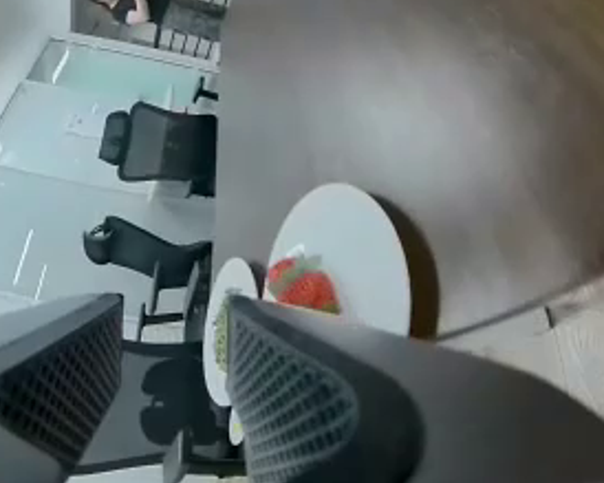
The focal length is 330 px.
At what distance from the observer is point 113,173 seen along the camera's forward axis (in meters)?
2.66

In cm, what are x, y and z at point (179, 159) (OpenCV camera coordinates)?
(-71.1, -46.7, 185.3)

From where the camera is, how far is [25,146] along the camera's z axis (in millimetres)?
2288

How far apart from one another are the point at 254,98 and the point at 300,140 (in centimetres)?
21.4

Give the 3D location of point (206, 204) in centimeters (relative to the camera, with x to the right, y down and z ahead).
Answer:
(-86.1, -32.2, 299.4)

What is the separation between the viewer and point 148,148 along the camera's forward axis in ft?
5.95

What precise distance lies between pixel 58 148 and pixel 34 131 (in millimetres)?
355

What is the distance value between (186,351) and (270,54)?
1115mm

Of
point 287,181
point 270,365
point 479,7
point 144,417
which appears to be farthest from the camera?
point 144,417

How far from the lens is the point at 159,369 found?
1.16 m

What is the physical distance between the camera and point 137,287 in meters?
2.45

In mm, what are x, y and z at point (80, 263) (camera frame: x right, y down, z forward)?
(-1681, 266, 2283)

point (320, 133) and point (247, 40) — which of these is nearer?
point (320, 133)

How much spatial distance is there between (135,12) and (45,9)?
2132mm

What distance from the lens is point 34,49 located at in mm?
2620

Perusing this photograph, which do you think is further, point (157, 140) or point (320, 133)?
point (157, 140)

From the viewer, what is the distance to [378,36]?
0.24 m

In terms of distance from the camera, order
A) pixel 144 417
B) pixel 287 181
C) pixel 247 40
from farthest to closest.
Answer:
pixel 144 417
pixel 247 40
pixel 287 181

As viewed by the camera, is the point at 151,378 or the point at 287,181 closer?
the point at 287,181

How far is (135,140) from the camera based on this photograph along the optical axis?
5.873 ft

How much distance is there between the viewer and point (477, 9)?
162 millimetres

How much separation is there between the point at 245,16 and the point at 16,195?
276.4 centimetres

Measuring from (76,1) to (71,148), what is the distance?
2.01 metres
